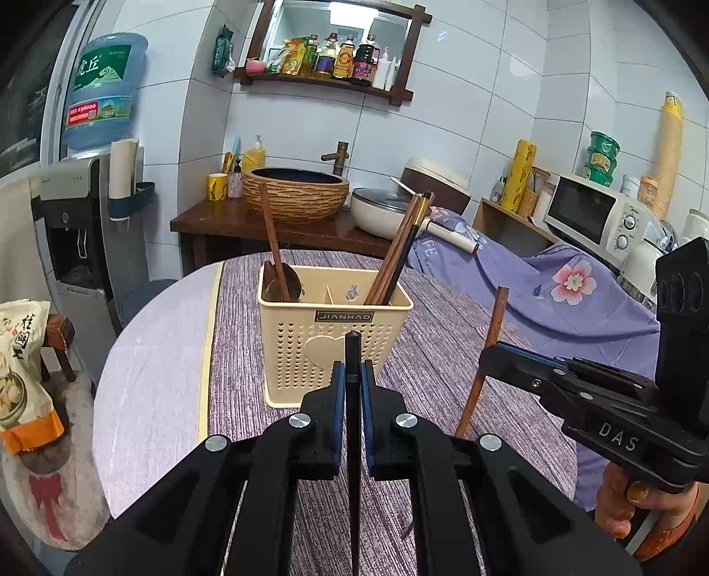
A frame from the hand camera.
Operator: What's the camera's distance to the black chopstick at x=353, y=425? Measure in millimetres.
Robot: Close to 110 millimetres.
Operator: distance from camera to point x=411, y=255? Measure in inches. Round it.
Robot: 34 inches from the camera.
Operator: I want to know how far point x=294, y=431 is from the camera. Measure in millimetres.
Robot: Its depth is about 75 millimetres.
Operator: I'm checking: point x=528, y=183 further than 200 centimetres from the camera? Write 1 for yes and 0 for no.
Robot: 0
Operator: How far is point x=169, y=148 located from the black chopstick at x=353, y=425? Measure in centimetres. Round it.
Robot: Close to 98 centimetres.
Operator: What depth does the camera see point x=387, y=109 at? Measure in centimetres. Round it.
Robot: It's 99 centimetres away.
